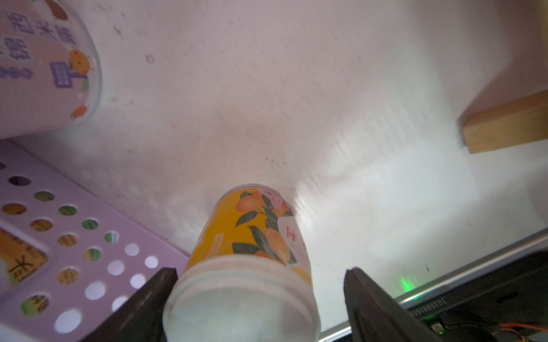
Input: Relative to the hand, does the lilac basket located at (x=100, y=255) fall on the left or right?
Output: left
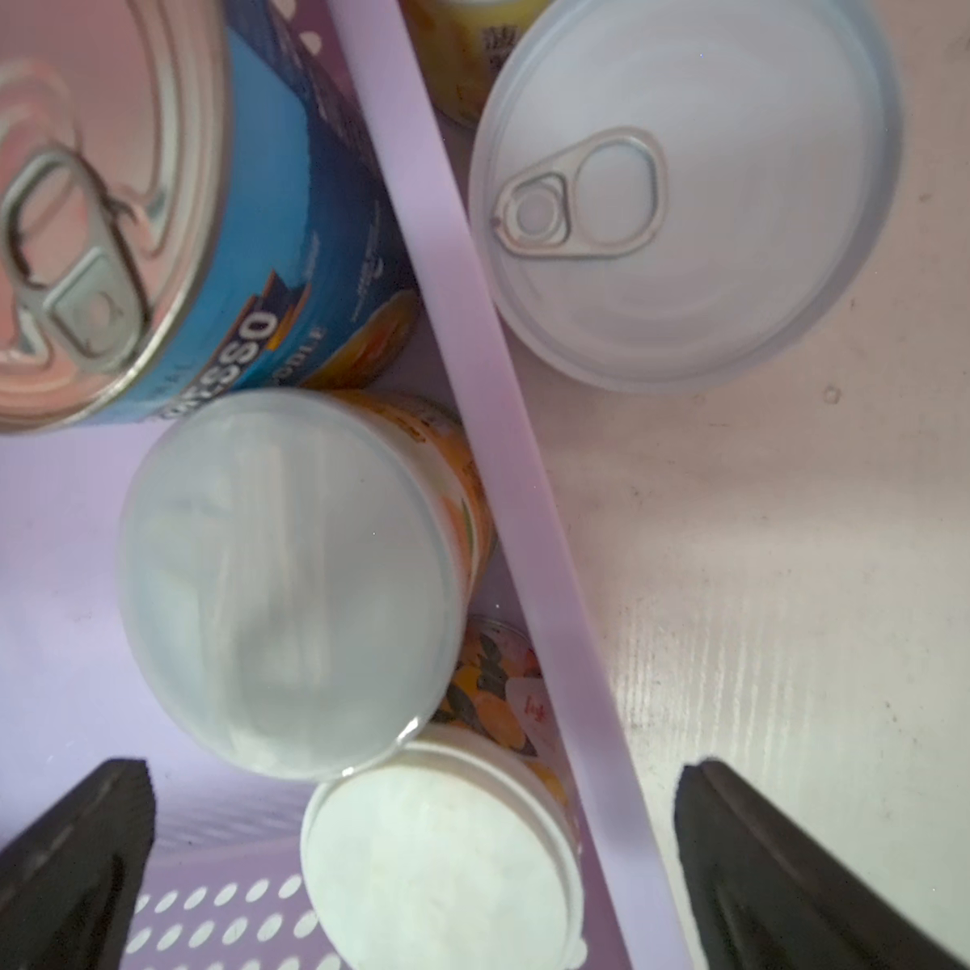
Input: Relative to the hand, does the blue-labelled can located at (x=80, y=190) fall on the left or right?
Output: left
